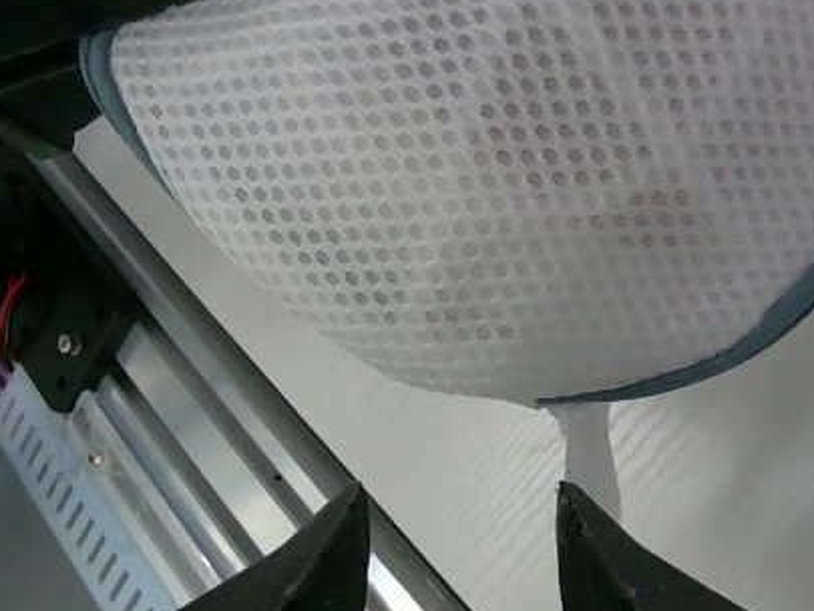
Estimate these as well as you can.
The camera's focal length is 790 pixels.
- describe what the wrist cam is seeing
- White mesh fabric with blue-grey edging hangs over a pale surface beside metal rails, with two black gripper fingers at the bottom of the frame.
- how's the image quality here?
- Slightly soft and grainy, but readable
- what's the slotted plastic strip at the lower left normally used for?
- It looks like a wiring duct, which is used to route and tidy cables.
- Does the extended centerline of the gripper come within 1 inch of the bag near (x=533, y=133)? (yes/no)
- no
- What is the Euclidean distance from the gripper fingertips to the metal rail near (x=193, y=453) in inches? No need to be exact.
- Straight-line range from the fingertips to the metal rail near (x=193, y=453): 8 inches.
